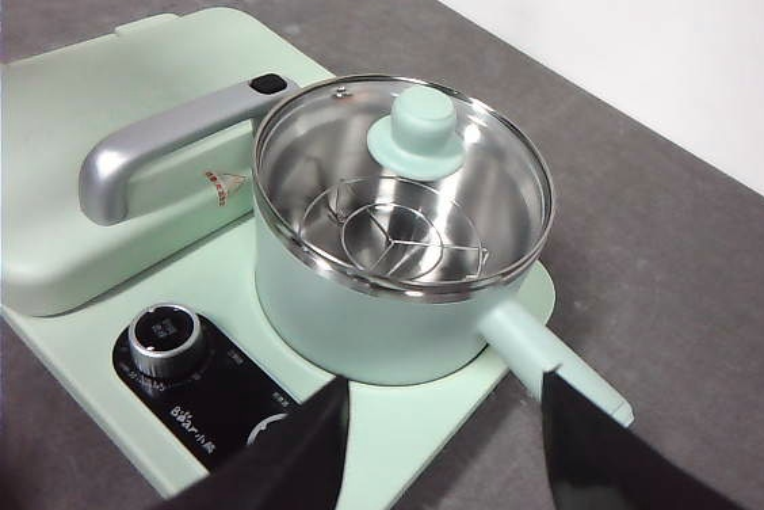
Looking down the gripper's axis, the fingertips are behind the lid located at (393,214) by 24.2 centimeters.
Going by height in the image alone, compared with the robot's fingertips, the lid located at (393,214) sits higher.
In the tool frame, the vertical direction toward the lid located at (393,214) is down.
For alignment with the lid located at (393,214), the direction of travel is left.
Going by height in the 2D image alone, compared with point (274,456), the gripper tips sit higher.
